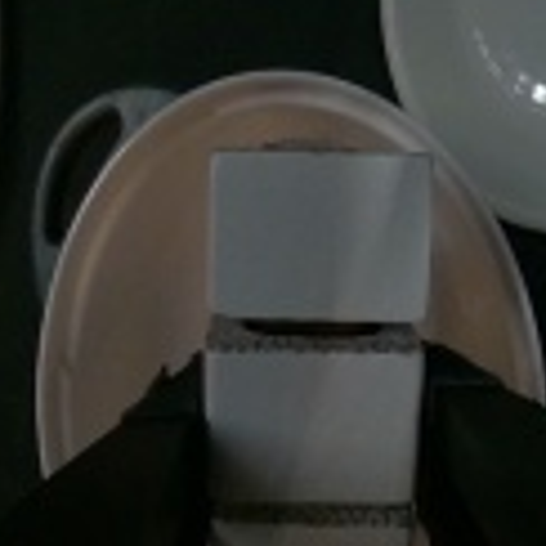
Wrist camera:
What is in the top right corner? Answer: It is part of a round, shiny, whitish dish.
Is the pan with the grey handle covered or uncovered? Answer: The pan is uncovered, with no lid on it.
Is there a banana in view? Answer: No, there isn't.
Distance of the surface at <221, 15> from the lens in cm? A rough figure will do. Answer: About 22 cm.
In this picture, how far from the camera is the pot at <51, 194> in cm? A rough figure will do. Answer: About 18 cm.
